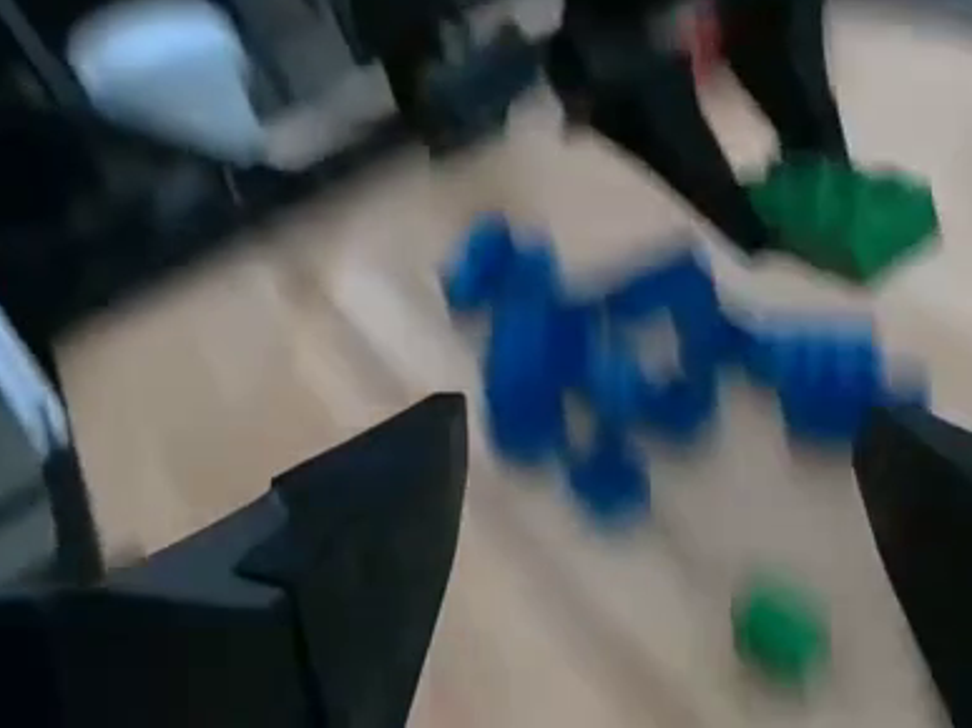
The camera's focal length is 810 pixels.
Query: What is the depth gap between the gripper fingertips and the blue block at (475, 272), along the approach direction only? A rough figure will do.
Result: Estimated 0.39 metres.
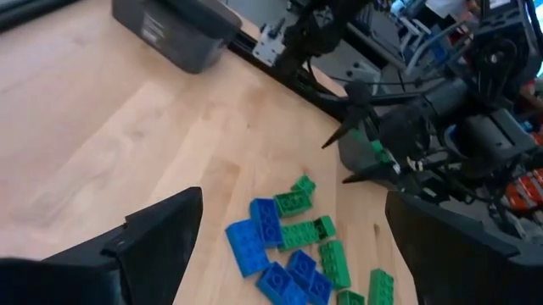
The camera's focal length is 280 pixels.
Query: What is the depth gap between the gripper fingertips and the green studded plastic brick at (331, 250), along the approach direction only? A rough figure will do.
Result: Estimated 0.23 metres.
